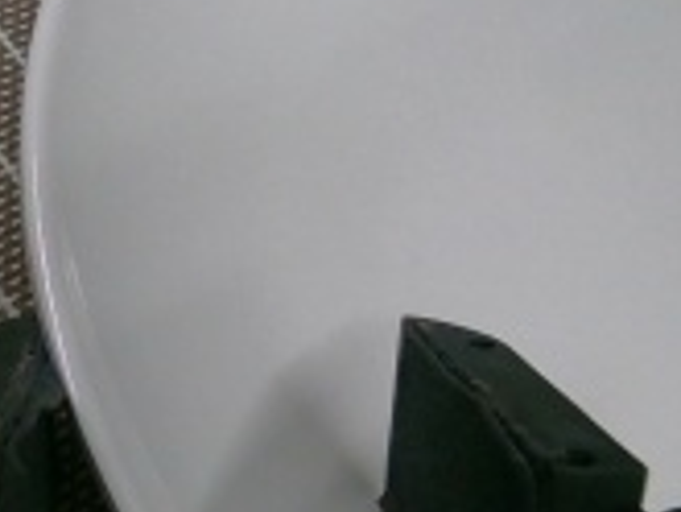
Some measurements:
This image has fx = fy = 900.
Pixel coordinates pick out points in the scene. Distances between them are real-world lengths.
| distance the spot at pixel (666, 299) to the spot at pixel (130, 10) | 3.6 inches |
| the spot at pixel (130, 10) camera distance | 4.7 inches |
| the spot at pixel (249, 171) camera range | 4.7 inches |
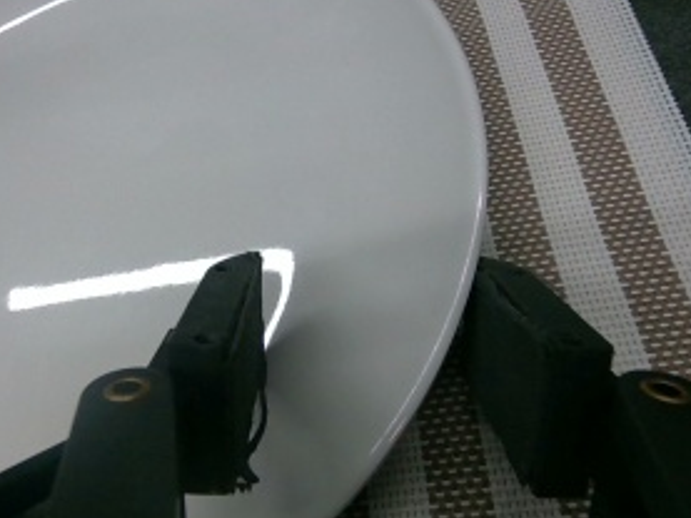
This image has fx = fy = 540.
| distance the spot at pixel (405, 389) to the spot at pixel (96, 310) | 2.8 inches |
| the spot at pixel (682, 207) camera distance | 4.8 inches |
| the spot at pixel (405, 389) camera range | 3.1 inches |
